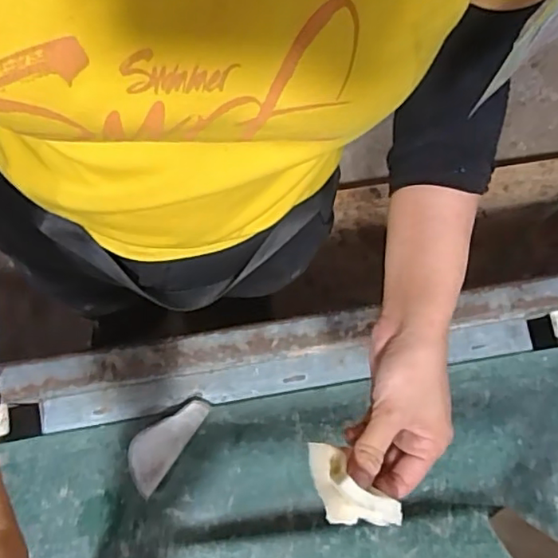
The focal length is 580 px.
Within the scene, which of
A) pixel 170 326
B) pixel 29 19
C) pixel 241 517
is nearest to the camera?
pixel 29 19

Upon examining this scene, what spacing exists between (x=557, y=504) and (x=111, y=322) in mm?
1005

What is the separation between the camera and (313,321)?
71.2cm

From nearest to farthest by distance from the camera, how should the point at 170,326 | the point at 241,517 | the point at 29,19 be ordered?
the point at 29,19, the point at 241,517, the point at 170,326

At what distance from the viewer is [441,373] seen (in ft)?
1.277

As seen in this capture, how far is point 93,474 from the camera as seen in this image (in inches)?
25.85

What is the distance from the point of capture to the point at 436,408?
38.7cm

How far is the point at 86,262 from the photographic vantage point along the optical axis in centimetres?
46.8

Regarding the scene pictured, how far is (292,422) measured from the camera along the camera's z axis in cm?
68.0

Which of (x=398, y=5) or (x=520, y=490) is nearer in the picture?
(x=398, y=5)

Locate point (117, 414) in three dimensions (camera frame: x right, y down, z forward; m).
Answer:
(-0.188, 0.157, 0.673)

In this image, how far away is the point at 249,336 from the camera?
700 mm

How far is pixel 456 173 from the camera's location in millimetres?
413

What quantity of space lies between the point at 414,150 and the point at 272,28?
229 mm

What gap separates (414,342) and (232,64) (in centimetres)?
22.7

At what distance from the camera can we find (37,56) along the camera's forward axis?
223 mm

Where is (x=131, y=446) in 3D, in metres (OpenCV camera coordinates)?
(-0.167, 0.190, 0.657)

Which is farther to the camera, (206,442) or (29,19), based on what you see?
(206,442)

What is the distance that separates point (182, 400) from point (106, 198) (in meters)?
0.366

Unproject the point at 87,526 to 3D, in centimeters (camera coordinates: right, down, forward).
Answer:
(-21.4, 27.6, 64.6)

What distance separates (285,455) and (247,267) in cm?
28.7

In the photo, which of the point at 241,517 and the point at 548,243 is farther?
the point at 548,243

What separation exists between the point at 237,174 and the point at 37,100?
12.7 cm
